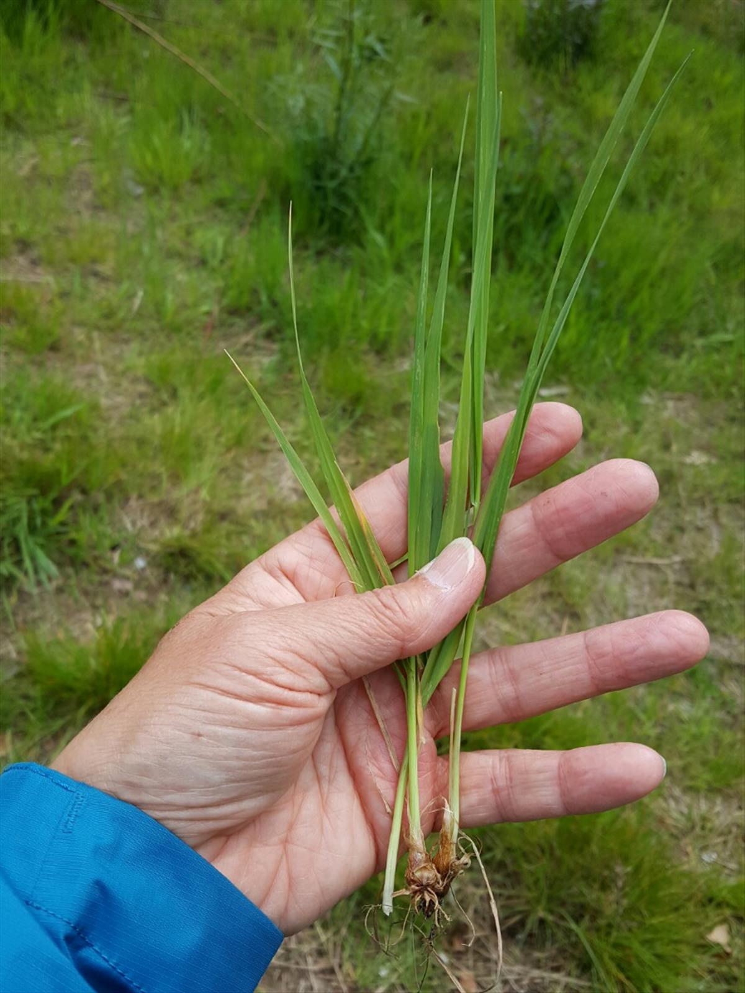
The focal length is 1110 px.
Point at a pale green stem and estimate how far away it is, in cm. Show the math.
Location: (458, 730)
Edges: (452, 841), (474, 605)
Apparent size = √((474 − 452)² + (841 − 605)²) = 237 px
True size ≈ 6.7 cm
Depth = focal length × true size ÷ apparent size = 1110 × 6.7 ÷ 237 = 31.4 cm
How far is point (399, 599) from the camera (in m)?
0.295
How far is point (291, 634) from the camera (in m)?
0.291
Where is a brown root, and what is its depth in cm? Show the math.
Location: (433, 874)
Edges: (421, 913), (448, 812)
Apparent size = √((448 − 421)² + (913 − 812)²) = 105 px
True size ≈ 2.9 cm
Depth = focal length × true size ÷ apparent size = 1110 × 2.9 ÷ 105 = 30.7 cm
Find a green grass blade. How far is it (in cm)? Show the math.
Location: (521, 424)
Edges: (426, 702), (690, 57)
Apparent size = √((690 − 426)² + (702 − 57)²) = 697 px
True size ≈ 19.4 cm
Depth = focal length × true size ÷ apparent size = 1110 × 19.4 ÷ 697 = 30.9 cm
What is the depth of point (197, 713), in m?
0.287
